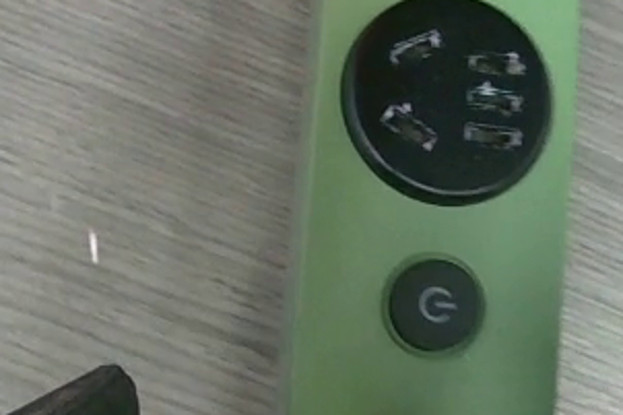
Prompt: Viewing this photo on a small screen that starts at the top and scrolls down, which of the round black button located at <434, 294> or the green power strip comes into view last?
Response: the round black button

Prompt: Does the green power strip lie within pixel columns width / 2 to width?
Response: yes

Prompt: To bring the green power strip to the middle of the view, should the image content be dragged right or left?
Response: left

